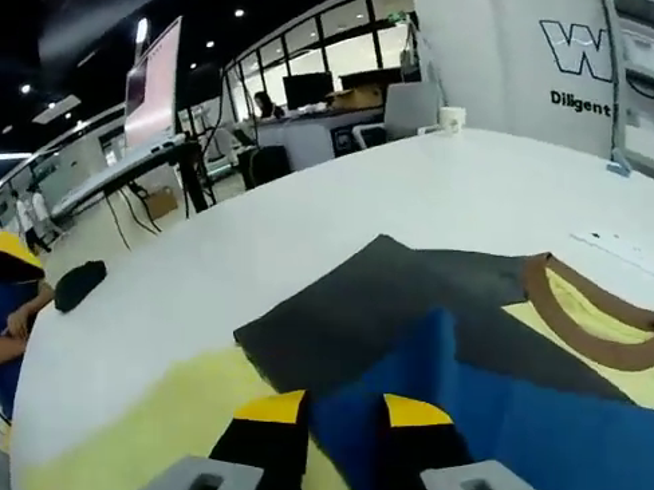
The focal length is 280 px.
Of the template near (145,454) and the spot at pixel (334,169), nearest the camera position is the template near (145,454).
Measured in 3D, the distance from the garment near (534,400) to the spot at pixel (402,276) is 4.6 in.
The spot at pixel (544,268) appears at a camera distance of 6.4 in.
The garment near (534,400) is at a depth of 3.7 in.
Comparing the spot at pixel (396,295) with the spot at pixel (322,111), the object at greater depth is the spot at pixel (322,111).
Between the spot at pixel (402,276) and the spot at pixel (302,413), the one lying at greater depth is the spot at pixel (402,276).
